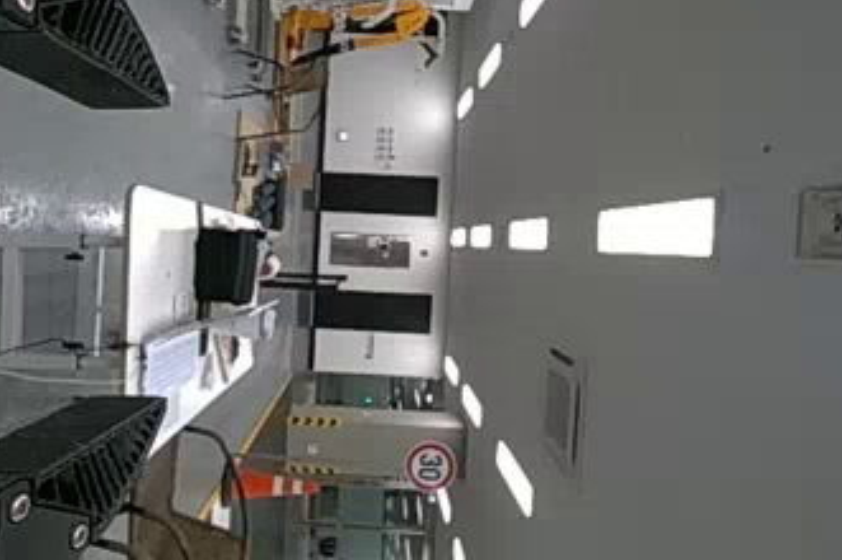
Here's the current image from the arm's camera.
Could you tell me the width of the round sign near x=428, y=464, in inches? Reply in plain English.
In reality, the round sign near x=428, y=464 is 17.7 in wide.
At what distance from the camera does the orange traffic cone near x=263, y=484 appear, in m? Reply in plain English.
From the lens, the orange traffic cone near x=263, y=484 is about 4.655 m away.
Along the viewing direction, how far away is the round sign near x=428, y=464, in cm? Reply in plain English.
The z-distance from the camera to the round sign near x=428, y=464 is 508.1 cm.
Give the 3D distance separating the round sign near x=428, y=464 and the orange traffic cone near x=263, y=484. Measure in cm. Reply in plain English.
Taking depth into account, the round sign near x=428, y=464 and the orange traffic cone near x=263, y=484 are 151.1 cm apart.
